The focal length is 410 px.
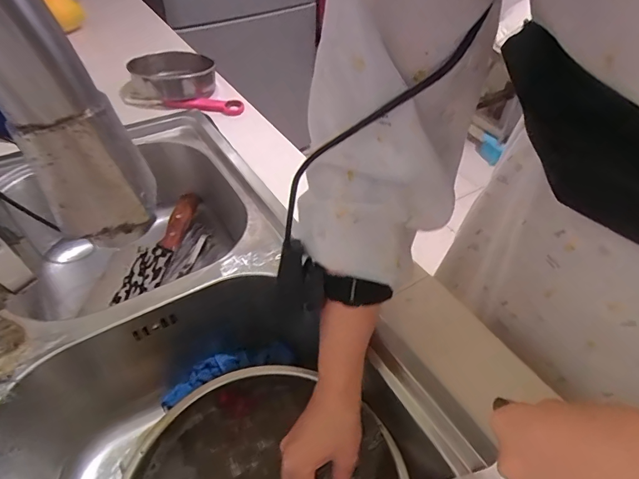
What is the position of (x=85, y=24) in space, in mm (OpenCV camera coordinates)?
(-508, -467, 885)

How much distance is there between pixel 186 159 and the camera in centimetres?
67.4

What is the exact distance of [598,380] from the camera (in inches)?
14.79

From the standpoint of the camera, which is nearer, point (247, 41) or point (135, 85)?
point (135, 85)

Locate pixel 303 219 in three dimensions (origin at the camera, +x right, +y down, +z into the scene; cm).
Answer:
(-1.3, -1.7, 35.0)

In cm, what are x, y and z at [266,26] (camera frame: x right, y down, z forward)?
(-17.2, -68.7, 131.2)

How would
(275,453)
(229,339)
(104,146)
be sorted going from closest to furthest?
(104,146) < (275,453) < (229,339)

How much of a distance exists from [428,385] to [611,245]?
8.17 inches

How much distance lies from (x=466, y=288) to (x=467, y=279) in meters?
0.019

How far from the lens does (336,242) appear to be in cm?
32.3

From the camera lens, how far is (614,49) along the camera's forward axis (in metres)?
0.206

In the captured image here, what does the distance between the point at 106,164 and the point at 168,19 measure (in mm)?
1198

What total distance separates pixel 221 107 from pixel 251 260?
33.1 cm

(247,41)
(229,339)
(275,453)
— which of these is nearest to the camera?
(275,453)

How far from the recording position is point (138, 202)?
0.407ft

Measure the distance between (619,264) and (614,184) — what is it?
64mm

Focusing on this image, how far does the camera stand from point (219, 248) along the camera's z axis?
0.690 metres

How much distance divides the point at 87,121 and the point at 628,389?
0.444 meters

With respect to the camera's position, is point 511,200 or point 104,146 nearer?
point 104,146

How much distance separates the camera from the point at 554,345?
1.314 ft

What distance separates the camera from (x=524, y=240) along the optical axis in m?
0.393

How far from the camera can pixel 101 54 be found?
0.979m

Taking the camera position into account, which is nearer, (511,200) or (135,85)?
(511,200)
